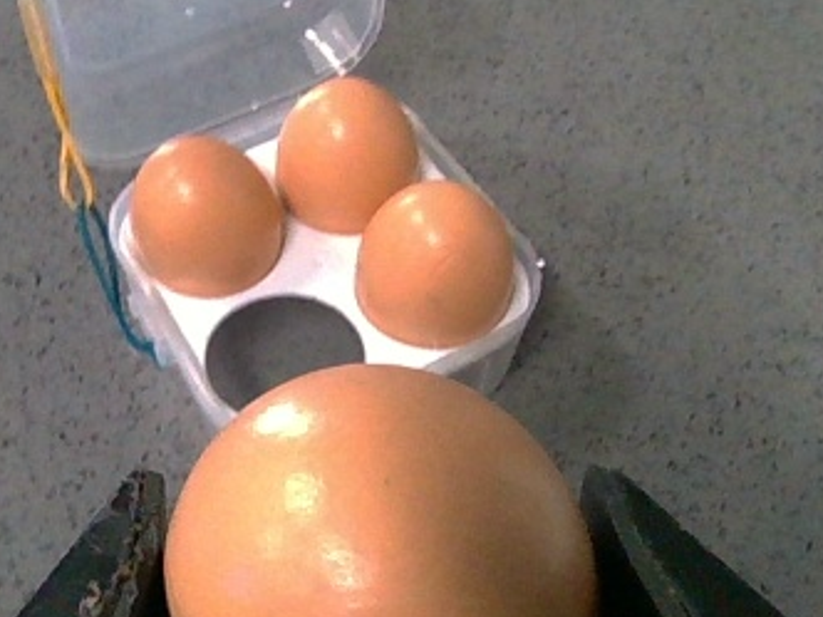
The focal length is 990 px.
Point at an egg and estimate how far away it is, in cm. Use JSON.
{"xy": [380, 581], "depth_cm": 7.7}
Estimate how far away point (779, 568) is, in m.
0.25
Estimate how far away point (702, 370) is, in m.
0.29
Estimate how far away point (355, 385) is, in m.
0.09
